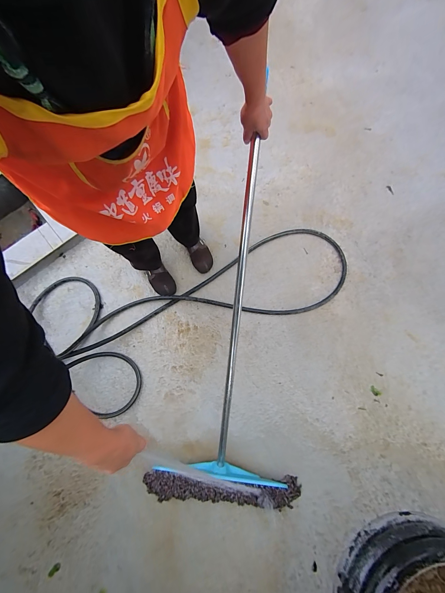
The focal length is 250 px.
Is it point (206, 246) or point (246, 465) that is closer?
point (246, 465)

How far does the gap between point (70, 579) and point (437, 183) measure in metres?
2.144

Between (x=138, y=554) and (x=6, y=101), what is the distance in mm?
1235

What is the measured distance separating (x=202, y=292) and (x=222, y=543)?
2.952ft

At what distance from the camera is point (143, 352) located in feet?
3.339

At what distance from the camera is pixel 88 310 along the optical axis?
1.043m

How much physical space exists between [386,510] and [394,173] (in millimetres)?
1380

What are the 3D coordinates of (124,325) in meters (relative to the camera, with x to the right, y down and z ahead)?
(-0.409, 0.120, 1.051)

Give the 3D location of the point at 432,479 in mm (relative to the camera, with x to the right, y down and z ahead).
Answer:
(749, 654, 903)

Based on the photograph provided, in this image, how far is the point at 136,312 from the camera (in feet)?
3.474

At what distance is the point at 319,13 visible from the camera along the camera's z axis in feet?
4.797

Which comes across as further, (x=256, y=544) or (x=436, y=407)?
(x=436, y=407)

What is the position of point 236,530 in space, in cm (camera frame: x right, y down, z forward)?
(4.7, 81.4, 88.0)

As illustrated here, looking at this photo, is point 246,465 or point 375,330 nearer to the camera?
point 246,465

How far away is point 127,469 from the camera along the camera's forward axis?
3.002 ft

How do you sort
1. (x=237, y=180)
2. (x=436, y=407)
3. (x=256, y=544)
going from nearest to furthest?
(x=256, y=544) < (x=436, y=407) < (x=237, y=180)

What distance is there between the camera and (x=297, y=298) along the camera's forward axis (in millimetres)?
1071

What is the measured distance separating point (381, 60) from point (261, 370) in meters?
1.761

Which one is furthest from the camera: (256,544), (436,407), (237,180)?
(237,180)

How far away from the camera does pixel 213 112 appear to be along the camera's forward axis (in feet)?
4.200

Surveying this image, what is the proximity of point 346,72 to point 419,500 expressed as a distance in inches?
77.76

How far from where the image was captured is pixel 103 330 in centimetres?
103.2

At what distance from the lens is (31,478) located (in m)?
0.922
